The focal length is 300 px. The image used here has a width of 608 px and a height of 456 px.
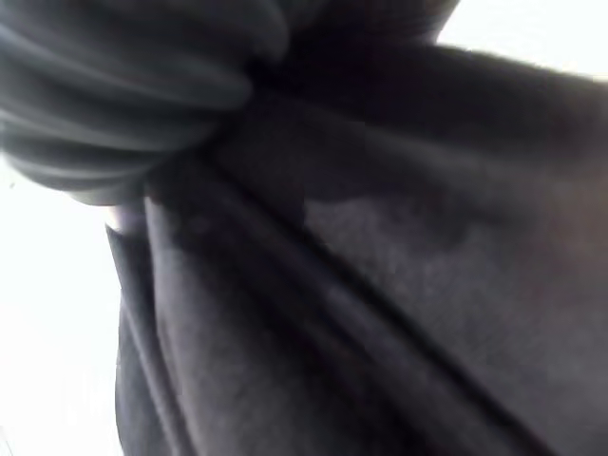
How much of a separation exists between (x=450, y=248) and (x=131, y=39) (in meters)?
0.063

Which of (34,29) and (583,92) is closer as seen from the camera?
(34,29)

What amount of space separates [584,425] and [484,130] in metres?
0.046

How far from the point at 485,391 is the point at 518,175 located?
0.159 feet

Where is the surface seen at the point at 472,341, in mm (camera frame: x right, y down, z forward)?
(27, 15, 44)

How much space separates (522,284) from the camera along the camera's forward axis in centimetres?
4.5

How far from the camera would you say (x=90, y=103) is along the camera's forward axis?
0.048 m

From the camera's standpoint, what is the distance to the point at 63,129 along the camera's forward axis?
4.9cm

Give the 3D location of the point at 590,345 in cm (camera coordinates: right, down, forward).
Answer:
(4.1, 1.4, 4.0)

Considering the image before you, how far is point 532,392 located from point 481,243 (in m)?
0.022

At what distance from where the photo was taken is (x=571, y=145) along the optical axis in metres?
0.066

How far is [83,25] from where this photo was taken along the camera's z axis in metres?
0.040

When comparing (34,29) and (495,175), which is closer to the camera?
(34,29)

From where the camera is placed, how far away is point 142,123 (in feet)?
0.190

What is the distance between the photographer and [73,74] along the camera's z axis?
4.4cm

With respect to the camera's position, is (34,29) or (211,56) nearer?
(34,29)

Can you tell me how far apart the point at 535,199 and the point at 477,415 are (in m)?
0.037

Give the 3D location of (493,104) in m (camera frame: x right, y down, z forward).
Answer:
(0.034, -0.023, 0.050)

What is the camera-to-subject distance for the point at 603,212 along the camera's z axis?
0.242 feet

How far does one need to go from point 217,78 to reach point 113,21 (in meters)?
0.018

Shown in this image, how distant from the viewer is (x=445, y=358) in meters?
0.045
